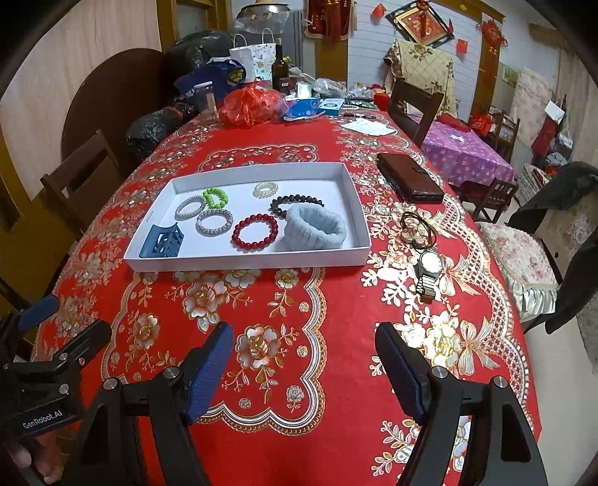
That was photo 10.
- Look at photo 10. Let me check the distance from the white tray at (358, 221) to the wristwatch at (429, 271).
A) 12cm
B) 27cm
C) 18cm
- A
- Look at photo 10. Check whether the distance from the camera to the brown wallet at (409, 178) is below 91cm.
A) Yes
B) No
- A
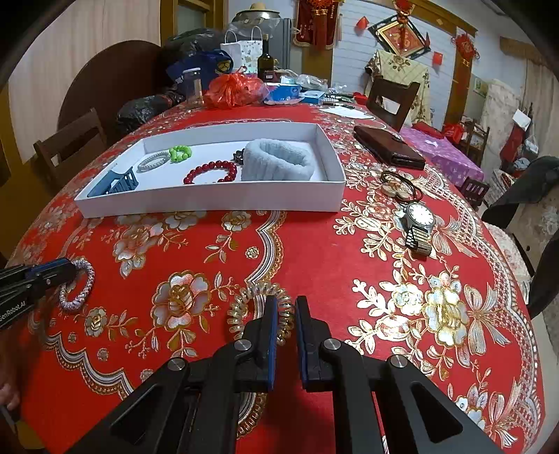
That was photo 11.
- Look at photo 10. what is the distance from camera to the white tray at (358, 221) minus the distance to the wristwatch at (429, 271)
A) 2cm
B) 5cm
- B
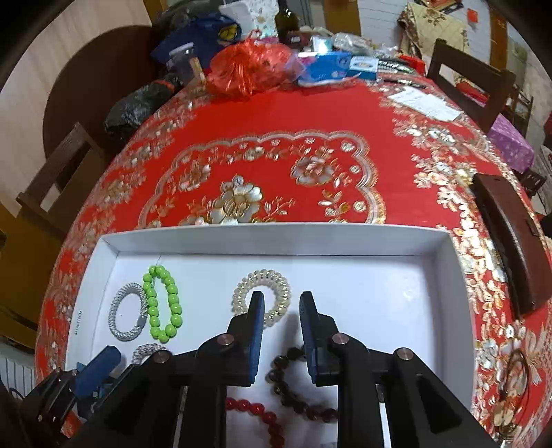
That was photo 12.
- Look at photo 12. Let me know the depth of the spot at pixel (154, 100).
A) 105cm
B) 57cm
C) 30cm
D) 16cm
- B
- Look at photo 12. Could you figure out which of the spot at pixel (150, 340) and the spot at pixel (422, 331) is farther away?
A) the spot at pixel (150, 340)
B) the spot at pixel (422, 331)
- A
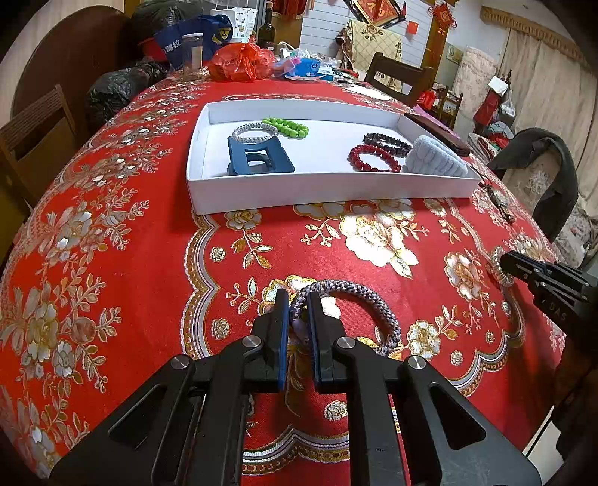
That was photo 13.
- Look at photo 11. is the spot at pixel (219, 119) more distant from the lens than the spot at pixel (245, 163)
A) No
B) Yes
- B
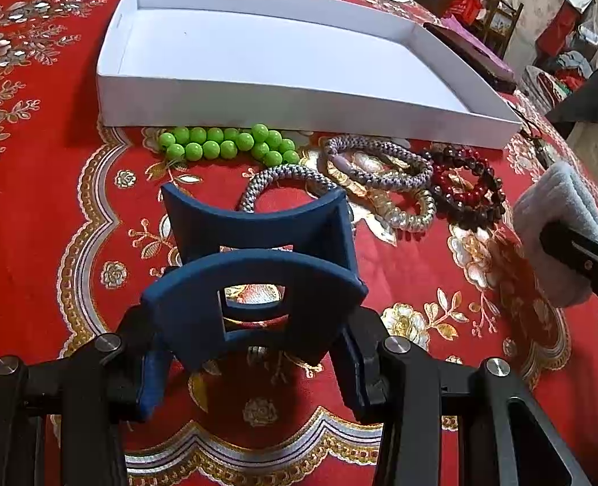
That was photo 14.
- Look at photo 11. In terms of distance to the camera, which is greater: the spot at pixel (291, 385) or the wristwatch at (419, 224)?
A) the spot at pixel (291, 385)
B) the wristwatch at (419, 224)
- B
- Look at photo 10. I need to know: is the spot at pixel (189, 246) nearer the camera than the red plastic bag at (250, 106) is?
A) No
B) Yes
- B
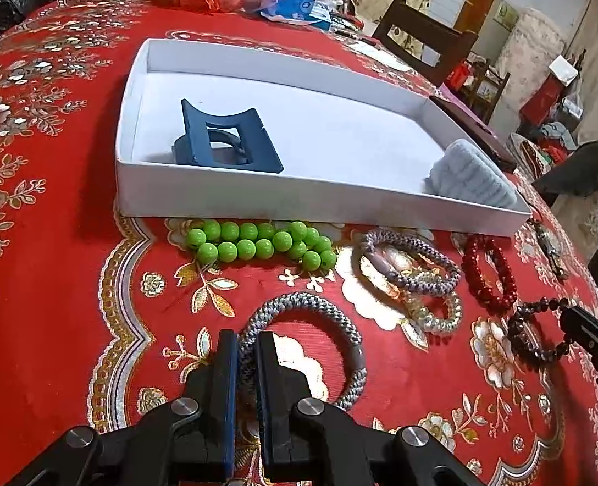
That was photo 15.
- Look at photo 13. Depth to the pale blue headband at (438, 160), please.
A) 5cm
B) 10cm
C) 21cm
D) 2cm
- C
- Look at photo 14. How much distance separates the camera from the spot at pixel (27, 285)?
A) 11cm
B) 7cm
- A
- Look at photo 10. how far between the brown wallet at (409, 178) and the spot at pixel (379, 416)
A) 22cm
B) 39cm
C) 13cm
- B
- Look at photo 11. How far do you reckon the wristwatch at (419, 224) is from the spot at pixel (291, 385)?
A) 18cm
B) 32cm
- A
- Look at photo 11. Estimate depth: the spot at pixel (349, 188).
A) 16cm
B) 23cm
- B
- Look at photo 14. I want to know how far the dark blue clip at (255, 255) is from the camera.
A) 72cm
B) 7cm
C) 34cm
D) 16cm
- B
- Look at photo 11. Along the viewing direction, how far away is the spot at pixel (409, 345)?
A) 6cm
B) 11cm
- B
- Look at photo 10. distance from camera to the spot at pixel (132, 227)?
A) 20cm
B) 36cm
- B
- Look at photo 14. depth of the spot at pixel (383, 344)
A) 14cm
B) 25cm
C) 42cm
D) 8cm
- D
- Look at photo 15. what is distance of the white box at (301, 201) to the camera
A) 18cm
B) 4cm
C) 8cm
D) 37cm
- A
